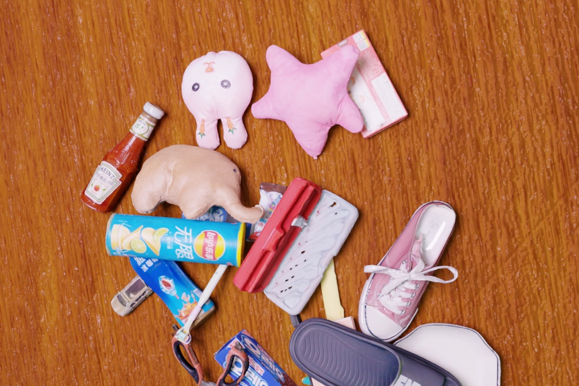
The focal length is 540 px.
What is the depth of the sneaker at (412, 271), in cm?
80.2
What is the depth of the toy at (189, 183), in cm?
85.8
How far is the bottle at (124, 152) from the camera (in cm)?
91.7
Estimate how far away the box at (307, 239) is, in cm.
83.1
